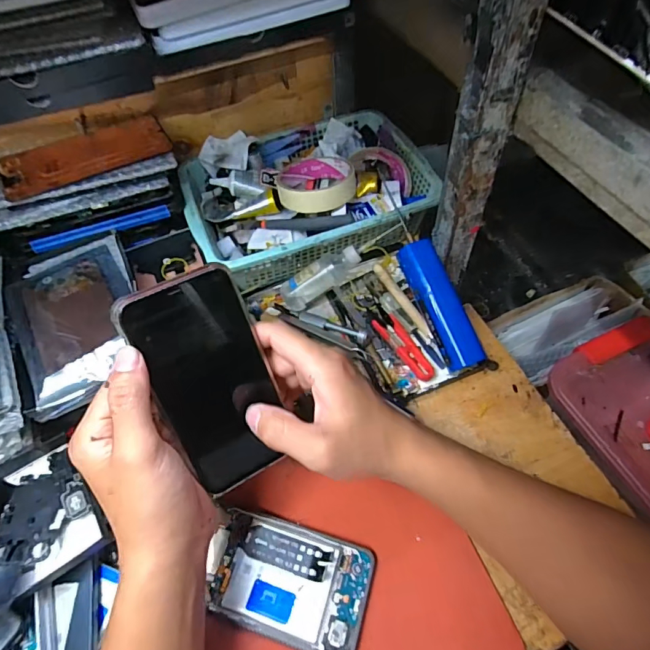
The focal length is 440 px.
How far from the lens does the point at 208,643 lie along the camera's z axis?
32.0 cm

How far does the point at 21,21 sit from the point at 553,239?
0.695 m

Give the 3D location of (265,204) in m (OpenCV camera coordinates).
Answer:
(-0.067, -0.135, 0.495)

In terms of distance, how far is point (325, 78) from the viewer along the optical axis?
517 mm

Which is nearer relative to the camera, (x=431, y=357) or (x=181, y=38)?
(x=181, y=38)

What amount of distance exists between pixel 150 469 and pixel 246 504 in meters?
0.148

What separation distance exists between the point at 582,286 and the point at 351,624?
0.486m

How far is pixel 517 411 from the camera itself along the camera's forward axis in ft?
1.337

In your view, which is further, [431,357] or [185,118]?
[185,118]

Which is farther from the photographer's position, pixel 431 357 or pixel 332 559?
pixel 431 357

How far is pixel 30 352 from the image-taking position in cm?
37.8

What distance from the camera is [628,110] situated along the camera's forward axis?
0.921 ft

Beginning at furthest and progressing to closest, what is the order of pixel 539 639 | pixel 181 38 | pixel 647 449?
pixel 647 449
pixel 181 38
pixel 539 639

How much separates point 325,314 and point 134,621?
0.313 meters

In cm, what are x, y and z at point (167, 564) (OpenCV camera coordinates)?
(-9.0, 13.6, 25.1)

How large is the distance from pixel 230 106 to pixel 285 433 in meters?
0.404

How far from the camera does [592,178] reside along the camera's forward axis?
281 millimetres

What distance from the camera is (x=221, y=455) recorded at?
314 mm

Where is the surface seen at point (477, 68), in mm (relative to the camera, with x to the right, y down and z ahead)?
(101, -170, 293)

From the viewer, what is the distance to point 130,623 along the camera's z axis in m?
0.246

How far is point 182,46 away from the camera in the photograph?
37.4 centimetres

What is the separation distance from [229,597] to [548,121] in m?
0.407

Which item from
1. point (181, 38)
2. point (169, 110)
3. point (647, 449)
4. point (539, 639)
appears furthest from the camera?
point (169, 110)
